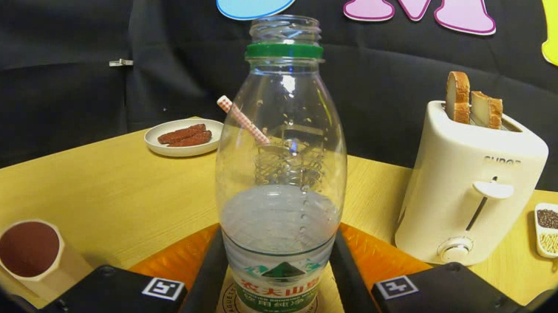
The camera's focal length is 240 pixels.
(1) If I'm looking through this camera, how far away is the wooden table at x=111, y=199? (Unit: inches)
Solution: 12.1 inches.
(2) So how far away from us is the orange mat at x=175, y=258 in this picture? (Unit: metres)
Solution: 0.103 metres.
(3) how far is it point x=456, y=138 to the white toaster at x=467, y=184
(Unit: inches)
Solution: 1.5 inches.
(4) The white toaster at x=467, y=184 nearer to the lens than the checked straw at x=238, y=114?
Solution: Nope.
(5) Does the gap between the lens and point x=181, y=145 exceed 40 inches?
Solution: Nope.
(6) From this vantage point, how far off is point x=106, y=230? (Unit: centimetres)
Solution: 24.0 centimetres.
